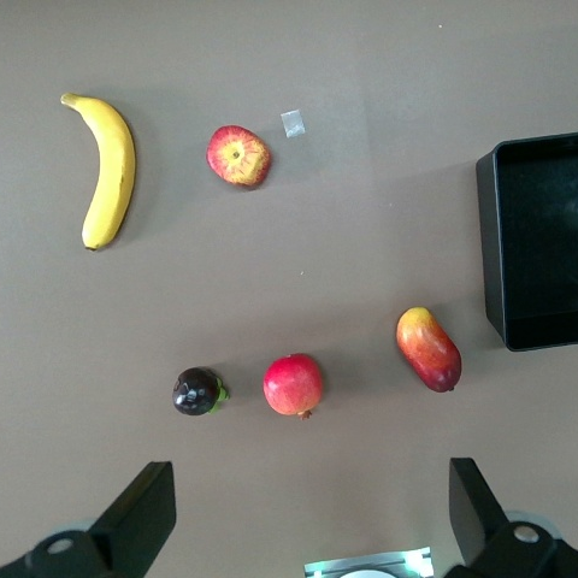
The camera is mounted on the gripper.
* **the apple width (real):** 75 millimeters.
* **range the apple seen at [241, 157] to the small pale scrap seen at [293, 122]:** 95 millimeters.
